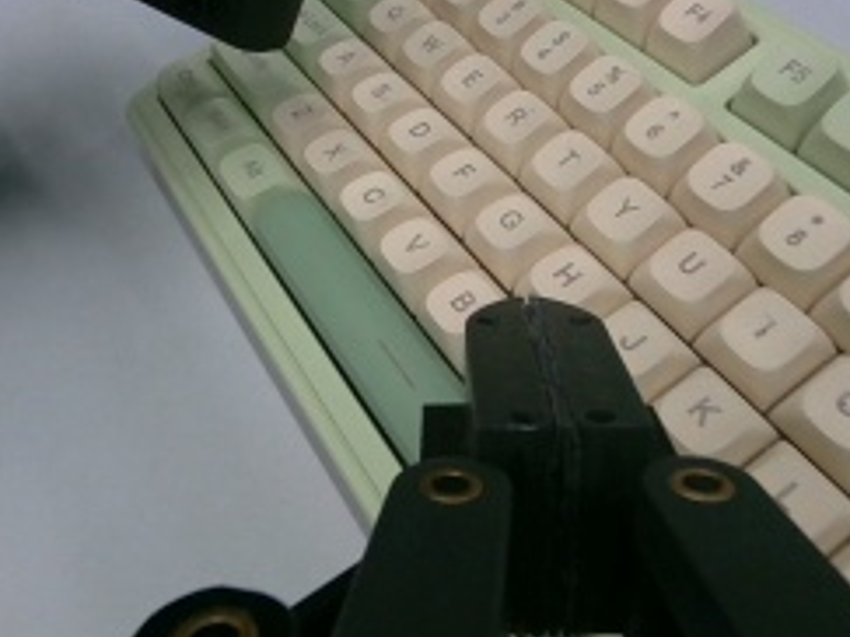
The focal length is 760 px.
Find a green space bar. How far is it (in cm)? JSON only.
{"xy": [397, 372], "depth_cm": 15.0}
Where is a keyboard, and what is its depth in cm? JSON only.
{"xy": [536, 124], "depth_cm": 17.5}
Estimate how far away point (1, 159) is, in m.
0.260
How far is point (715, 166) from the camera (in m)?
0.154
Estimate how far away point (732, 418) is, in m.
0.130
